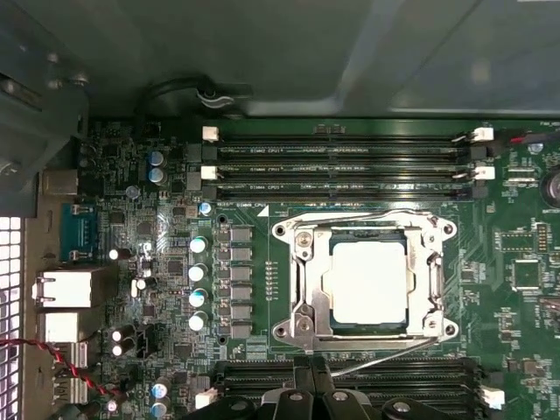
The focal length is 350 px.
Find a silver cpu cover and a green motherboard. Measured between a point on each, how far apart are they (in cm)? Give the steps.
Silver cpu cover: at (366, 269), depth ≈ 18.4 cm
Green motherboard: at (179, 218), depth ≈ 19.2 cm
Gap in the image plane ≈ 10.5 cm
Depth gap = 19.2 - 18.4 = 0.8 cm
Total distance = √(gap in the image plane² + depth gap²) = √(10.5² + 0.8²) = 10.5 cm
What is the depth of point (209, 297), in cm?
19.0
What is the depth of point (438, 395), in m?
0.19
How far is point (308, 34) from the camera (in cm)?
12.0
